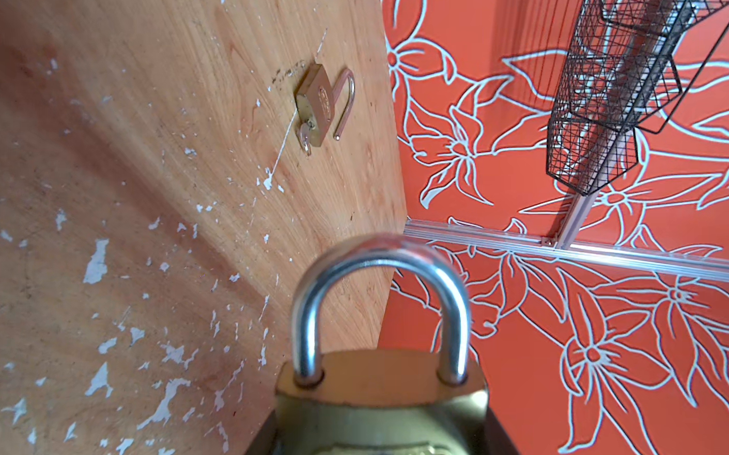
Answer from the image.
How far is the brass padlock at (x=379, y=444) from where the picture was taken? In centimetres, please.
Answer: around 7.2 centimetres
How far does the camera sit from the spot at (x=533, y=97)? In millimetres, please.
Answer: around 590 millimetres
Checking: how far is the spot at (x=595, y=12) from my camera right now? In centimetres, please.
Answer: around 46.1 centimetres
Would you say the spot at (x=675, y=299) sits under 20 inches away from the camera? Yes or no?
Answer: no
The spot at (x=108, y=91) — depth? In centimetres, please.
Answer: around 16.1 centimetres
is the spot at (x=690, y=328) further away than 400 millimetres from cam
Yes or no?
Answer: yes
